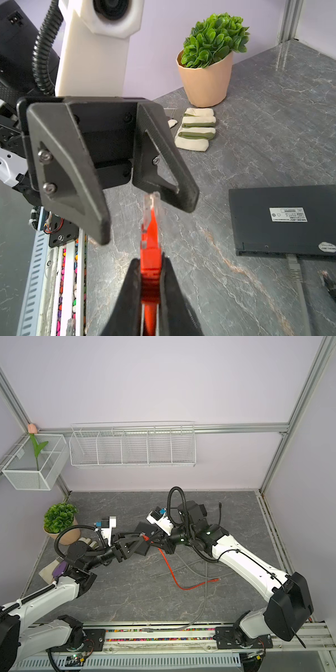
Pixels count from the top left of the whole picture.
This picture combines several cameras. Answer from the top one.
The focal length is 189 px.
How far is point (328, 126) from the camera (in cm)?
38.6
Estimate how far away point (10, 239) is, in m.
0.48
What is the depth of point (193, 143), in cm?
46.0
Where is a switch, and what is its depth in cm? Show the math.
Position in the image: (295, 221)
Endpoints: (299, 186), (299, 256)
Size in pixels = 256 - 186 = 70 px
Actual size ≈ 10.5 cm
Distance = focal length * actual size / size in pixels = 189 * 10.5 / 70 = 28.4 cm
